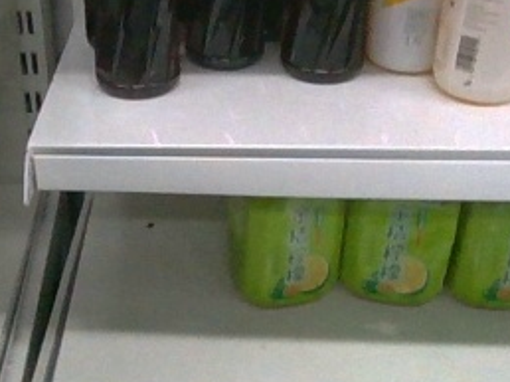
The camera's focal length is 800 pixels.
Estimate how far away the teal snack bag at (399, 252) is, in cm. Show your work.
Actual size ≈ 9.7 cm
Opposite edges: (343, 251), (449, 253)
Size in pixels = √((449 - 343)² + (253 - 251)²) = 106 px
Depth = focal length · actual size / size in pixels = 800 · 9.7 / 106 = 73.2 cm
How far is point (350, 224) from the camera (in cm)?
73.0
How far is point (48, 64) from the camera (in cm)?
89.2
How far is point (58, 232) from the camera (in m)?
0.893
